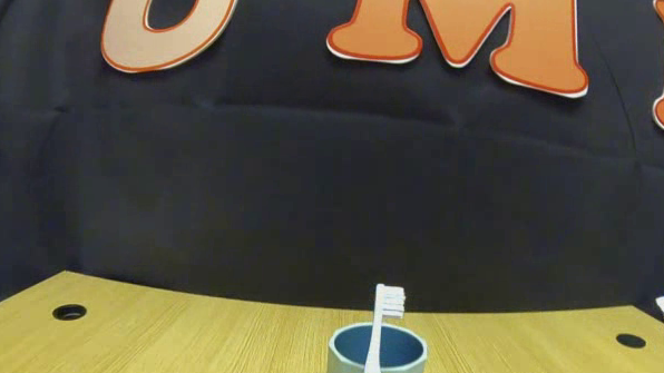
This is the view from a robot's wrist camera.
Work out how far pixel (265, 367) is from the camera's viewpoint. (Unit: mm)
344 millimetres
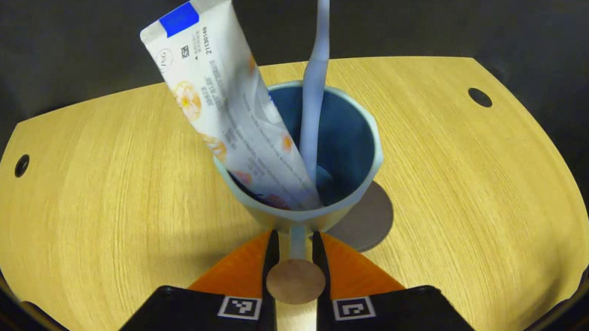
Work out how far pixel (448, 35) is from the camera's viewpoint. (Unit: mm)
312 millimetres
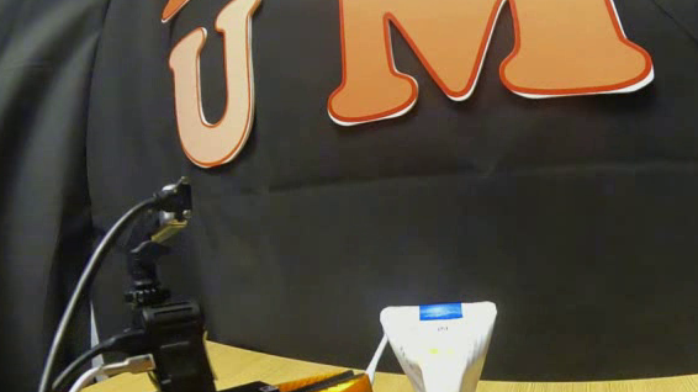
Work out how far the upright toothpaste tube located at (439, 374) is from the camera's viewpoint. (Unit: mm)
129 millimetres
